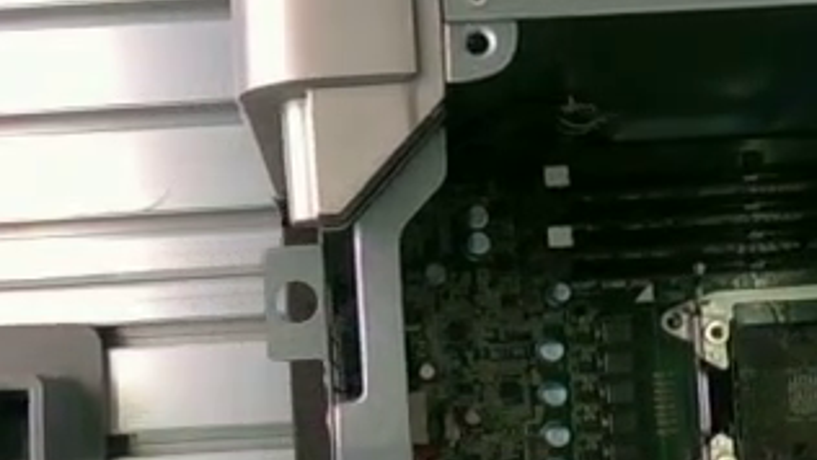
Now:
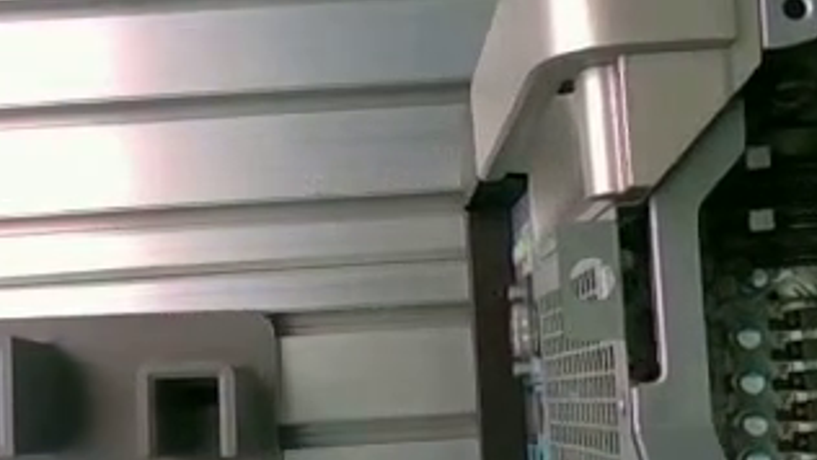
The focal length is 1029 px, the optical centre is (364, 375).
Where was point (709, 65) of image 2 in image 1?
[393, 99]
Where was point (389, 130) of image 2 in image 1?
[214, 147]
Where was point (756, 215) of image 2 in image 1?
[554, 232]
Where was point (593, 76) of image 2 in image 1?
[292, 108]
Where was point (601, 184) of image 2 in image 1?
[300, 211]
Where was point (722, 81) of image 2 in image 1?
[406, 113]
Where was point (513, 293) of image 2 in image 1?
hidden
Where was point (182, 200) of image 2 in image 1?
[13, 215]
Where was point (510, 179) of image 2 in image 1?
hidden
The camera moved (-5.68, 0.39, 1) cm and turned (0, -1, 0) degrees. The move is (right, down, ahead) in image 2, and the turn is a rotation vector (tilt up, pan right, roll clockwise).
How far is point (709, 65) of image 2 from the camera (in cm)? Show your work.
In image 1: (393, 99)
Lens distortion: small
With the camera's turn undone = (393, 99) rotated by (0, 1, 0) degrees = (411, 99)
Shift in x = 411 − 709 = -298 px
Pixels from centre = 411 − 364 = 47 px
Depth = (focal length × move right − pixels from centre × move ahead) / shift = (1029 × (-5.68) − 47 × 1) / (-298) = (-5844.72 − 47) / (-298) = -5891.72 / (-298) = 19.8 cm
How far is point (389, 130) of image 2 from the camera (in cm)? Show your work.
In image 1: (214, 147)
Lens distortion: small
With the camera's turn undone = (214, 147) rotated by (0, 1, 0) degrees = (232, 148)
Shift in x = 232 − 389 = -157 px
Pixels from centre = 232 − 364 = -132 px
Depth = (focal length × move right − pixels from centre × move ahead) / shift = (1029 × (-5.68) − (-132) × 1) / (-157) = (-5844.72 − (-132)) / (-157) = -5712.72 / (-157) = 36.4 cm
